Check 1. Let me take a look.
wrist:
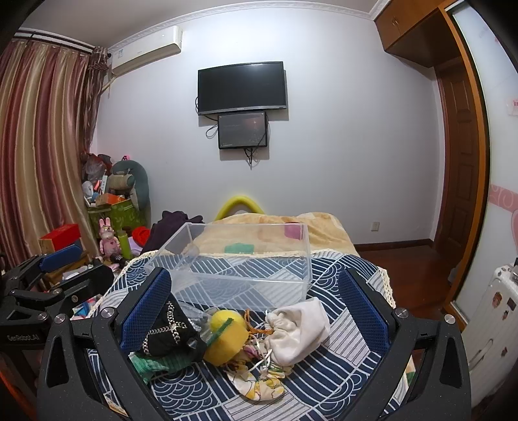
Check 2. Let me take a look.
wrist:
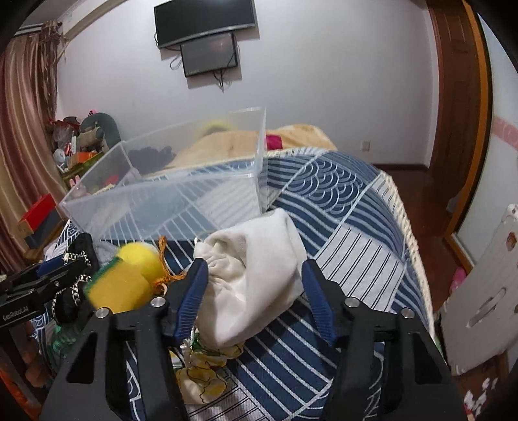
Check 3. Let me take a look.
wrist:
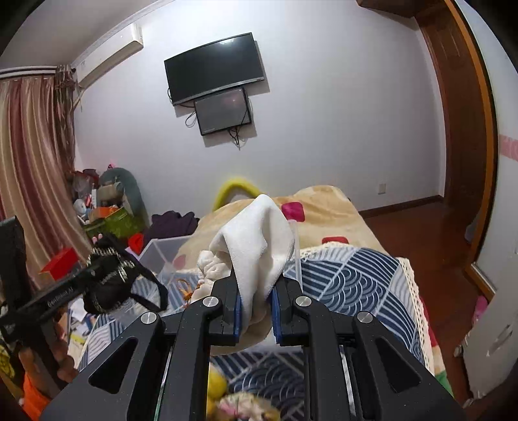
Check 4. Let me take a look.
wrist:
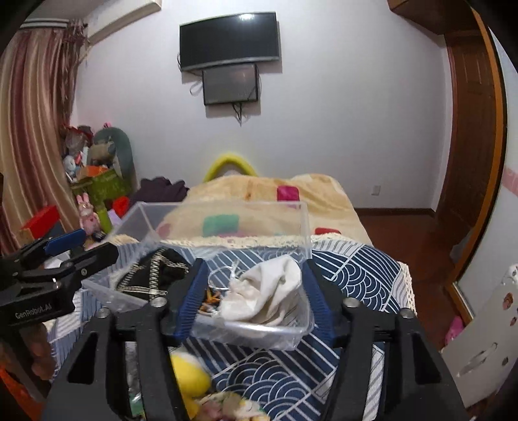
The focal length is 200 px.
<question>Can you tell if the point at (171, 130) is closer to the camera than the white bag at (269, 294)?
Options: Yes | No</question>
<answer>No</answer>
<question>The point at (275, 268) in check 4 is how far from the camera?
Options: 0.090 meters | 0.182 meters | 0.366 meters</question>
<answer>0.182 meters</answer>
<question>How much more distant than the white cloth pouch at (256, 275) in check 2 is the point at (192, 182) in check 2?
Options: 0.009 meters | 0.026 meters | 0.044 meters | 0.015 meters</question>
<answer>0.026 meters</answer>
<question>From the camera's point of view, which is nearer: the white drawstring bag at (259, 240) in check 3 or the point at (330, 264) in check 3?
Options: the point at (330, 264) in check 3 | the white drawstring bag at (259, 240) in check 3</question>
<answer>the white drawstring bag at (259, 240) in check 3</answer>
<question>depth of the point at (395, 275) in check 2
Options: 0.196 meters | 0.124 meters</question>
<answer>0.124 meters</answer>
